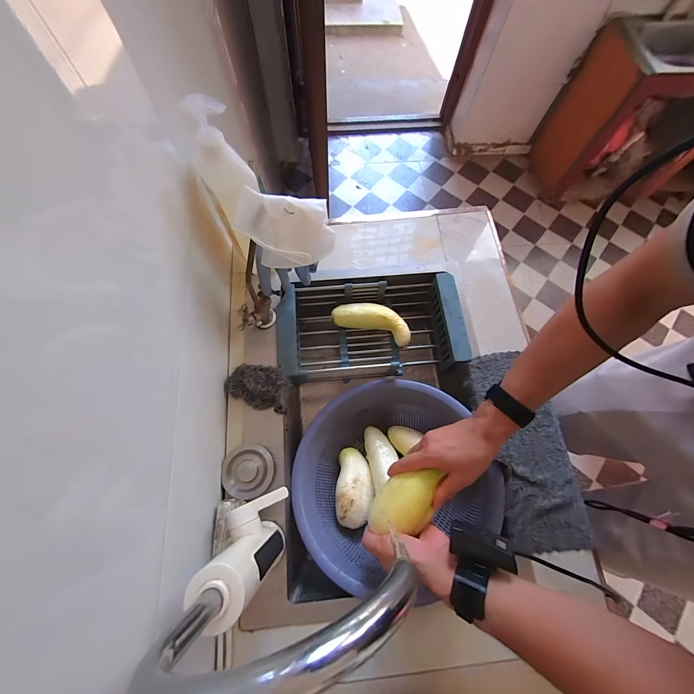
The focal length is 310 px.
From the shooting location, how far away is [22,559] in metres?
0.45

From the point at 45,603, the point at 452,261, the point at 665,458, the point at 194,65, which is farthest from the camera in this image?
the point at 194,65

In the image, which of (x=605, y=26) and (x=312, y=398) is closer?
(x=312, y=398)

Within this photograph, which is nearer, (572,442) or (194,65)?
(572,442)

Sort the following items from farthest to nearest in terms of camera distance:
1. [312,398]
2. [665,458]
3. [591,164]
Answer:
1. [591,164]
2. [312,398]
3. [665,458]

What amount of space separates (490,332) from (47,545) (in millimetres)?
822

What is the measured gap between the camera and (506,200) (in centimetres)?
166.6

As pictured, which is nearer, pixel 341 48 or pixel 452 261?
pixel 452 261

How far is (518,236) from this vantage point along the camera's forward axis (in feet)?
5.23

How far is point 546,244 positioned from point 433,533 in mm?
1648

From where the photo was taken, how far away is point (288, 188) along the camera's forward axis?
1595 mm

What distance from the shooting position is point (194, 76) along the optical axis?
1190 mm

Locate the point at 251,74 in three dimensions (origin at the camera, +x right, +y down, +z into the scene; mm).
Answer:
(-403, -1145, 1316)

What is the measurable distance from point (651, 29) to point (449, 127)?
828 mm

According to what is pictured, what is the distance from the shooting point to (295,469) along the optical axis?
0.58 metres

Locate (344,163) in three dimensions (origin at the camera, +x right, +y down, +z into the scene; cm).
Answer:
(-1.2, -97.4, 166.2)

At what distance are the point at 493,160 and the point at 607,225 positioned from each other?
0.69 m

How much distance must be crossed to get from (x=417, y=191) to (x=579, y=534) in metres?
1.56

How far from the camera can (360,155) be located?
1.70m

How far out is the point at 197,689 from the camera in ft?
0.50

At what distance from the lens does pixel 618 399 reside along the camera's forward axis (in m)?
0.55

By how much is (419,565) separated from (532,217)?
1804 millimetres

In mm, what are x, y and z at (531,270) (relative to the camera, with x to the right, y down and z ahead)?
(893, -370, 1521)
